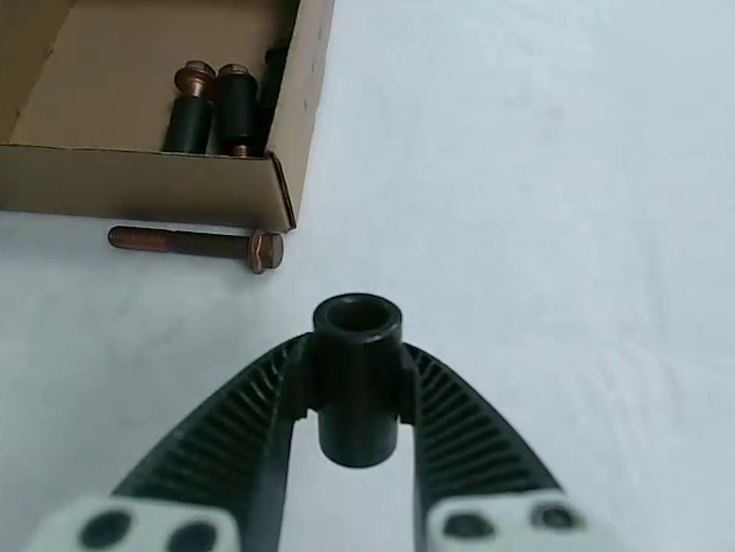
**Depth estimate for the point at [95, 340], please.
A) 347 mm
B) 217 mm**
B) 217 mm

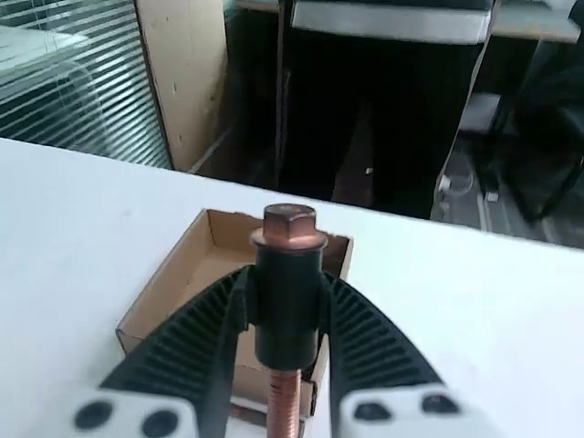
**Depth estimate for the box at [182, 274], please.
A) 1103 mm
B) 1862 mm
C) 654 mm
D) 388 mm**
D) 388 mm

